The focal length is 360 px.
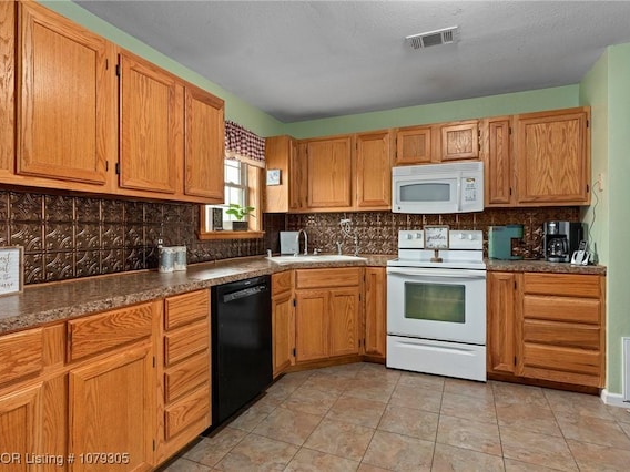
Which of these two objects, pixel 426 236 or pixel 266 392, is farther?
pixel 426 236

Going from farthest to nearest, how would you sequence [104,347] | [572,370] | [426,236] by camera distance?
[426,236], [572,370], [104,347]

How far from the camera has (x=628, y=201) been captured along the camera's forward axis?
2.42 metres

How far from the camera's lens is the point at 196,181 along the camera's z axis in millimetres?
2360

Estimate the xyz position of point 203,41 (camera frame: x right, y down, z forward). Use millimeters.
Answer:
(-736, -1285, 2337)

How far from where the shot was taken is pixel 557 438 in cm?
200

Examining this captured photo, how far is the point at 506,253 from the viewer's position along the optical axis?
10.3ft

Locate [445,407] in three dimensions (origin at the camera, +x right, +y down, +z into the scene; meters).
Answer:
(0.86, 1.14, 2.37)

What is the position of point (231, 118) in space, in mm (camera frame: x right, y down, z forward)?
(-770, -1085, 3254)

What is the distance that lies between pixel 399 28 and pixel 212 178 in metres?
1.56

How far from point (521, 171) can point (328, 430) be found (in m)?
2.54

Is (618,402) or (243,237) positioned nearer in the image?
(618,402)

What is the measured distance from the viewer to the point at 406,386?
106 inches

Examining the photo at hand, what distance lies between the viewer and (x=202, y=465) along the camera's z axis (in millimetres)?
1770

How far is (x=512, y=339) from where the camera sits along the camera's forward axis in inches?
108

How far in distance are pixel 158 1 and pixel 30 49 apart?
76cm

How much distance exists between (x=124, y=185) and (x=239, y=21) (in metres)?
1.18

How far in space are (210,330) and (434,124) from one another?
2.63 metres

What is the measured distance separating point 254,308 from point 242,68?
1827 mm

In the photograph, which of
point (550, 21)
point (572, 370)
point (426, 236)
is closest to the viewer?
point (550, 21)

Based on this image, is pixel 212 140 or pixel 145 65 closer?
pixel 145 65

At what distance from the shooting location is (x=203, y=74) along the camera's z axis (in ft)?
9.36

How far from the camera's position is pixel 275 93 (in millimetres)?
3272
